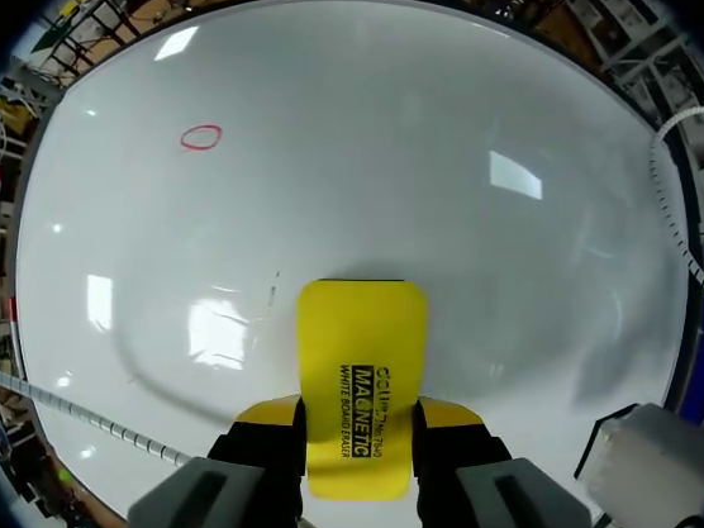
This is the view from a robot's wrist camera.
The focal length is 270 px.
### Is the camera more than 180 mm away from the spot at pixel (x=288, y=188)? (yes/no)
No.

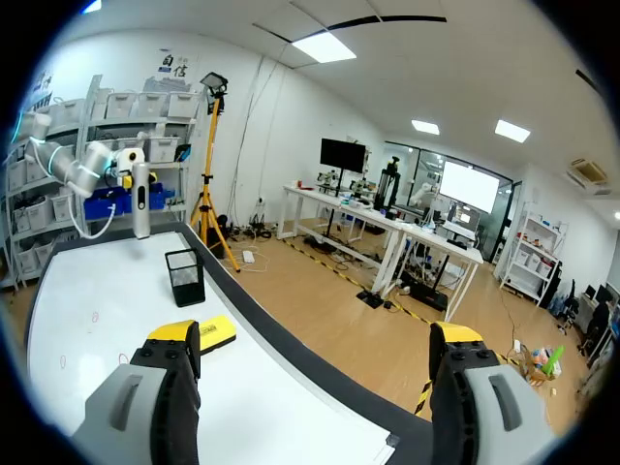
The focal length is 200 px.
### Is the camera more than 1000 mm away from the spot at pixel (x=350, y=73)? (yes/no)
Yes.

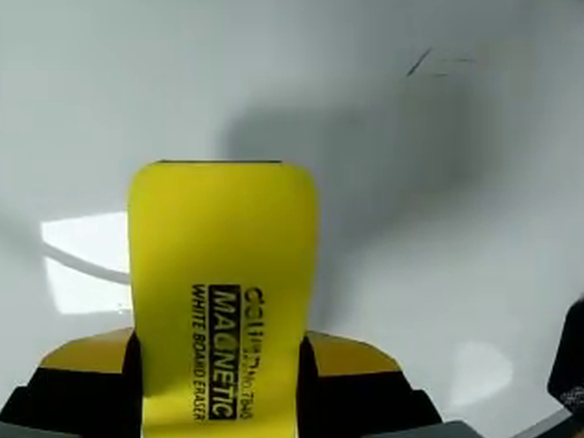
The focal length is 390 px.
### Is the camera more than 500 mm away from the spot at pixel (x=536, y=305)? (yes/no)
No.

